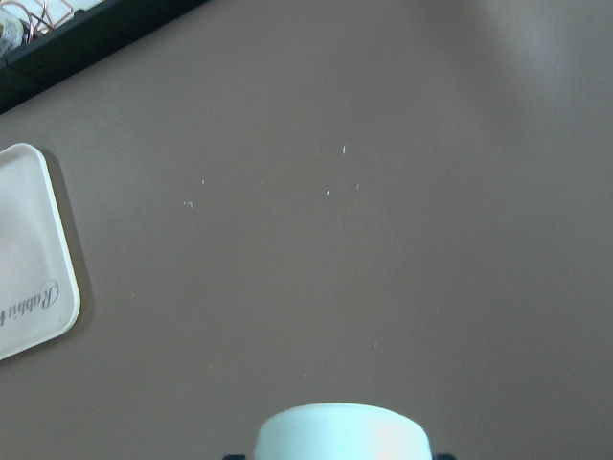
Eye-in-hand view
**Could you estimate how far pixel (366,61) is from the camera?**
I'd estimate 41.1 cm.

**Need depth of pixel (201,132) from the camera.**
I'd estimate 45.2 cm.

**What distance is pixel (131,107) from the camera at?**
Pixel (131,107) sits about 47.6 cm away.

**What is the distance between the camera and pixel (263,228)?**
Approximately 42.9 cm.

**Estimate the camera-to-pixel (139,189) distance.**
It's roughly 46.8 cm from the lens.

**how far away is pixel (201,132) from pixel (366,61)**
The distance is about 17.6 cm.

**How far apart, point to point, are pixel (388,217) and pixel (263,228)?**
Close to 11.9 cm.

